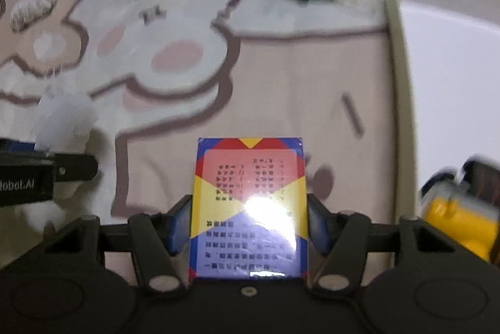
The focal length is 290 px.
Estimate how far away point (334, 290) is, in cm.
5.3
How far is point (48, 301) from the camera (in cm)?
4.0
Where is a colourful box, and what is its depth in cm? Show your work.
Pixel: (250, 205)
Edges: (192, 208), (306, 208)
Span in pixels = 306 - 192 = 114 px
Physical span ≈ 5.1 cm
Depth = focal length * physical span / span in pixels = 290 * 5.1 / 114 = 13.0 cm
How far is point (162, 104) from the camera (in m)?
0.22
